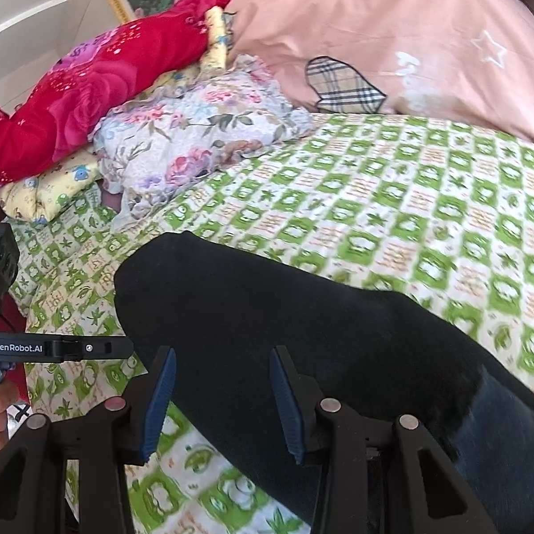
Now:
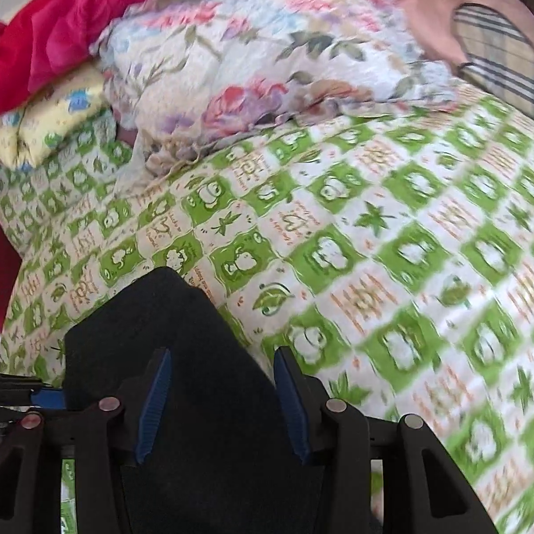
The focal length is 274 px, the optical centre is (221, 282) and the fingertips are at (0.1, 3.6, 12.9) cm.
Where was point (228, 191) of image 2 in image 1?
[189, 209]
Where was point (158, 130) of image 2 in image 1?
[140, 187]
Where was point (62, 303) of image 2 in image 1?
[88, 296]
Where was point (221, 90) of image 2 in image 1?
[173, 160]
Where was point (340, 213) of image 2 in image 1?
[250, 199]
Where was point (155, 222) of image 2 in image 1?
[148, 234]
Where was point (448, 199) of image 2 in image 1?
[304, 173]
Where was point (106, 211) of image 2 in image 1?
[110, 242]
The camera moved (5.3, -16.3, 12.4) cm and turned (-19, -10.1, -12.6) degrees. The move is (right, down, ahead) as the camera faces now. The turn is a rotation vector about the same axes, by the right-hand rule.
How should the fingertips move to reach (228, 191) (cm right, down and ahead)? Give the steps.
Match in image 1: (189, 209)
Lens distortion: small
Without the rotation = (189, 209) rotated by (19, 10.1, 12.6) degrees = (267, 98)
Shift in y = 98 − 191 = -93 px
Pixels from centre = 98 − 282 = -184 px
Depth = (focal length × move down − pixels from centre × move ahead) / shift = (274 × (-16.3) − (-184) × 12.4) / (-93) = (-4466.2 − (-2281.6)) / (-93) = -2184.6 / (-93) = 23.5 cm
Right of the camera ≈ 0.7 cm
Down from the camera ≈ -8.1 cm
Offset = (right, down, depth) − fingertips = (0.7, -8.1, 23.5) − (0.1, 3.6, 12.9) = (0.6, -11.7, 10.6) cm
Is that point where the fingertips would close? no
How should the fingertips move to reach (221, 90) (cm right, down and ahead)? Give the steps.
Match in image 1: (173, 160)
Lens distortion: too large to triangulate
Depth ≈ 24.3 cm
Right of the camera ≈ 0.0 cm
Down from the camera ≈ -20.7 cm
Offset = (right, down, depth) − fingertips = (0.0, -20.7, 24.3) − (0.1, 3.6, 12.9) = (-0.1, -24.3, 11.4) cm
Is that point where the fingertips would close? no
